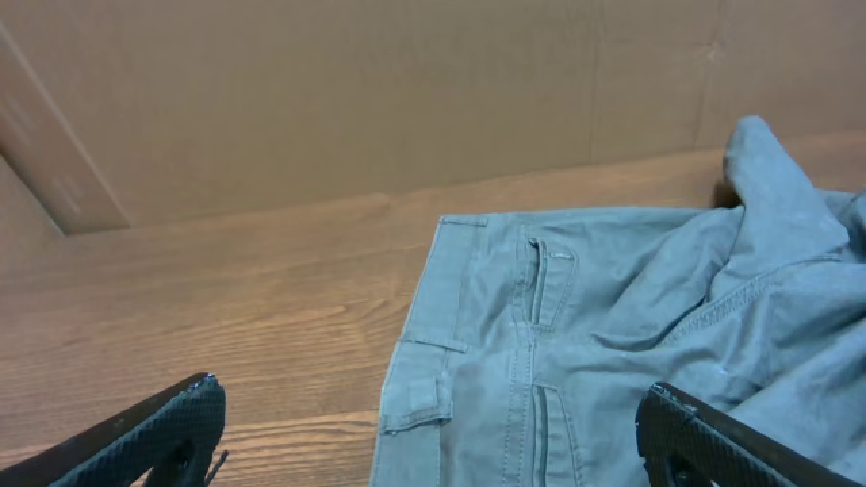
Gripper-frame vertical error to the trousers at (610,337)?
down by 11.6 centimeters
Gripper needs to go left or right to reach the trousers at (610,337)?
right
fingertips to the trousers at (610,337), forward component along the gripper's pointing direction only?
17.0 centimeters
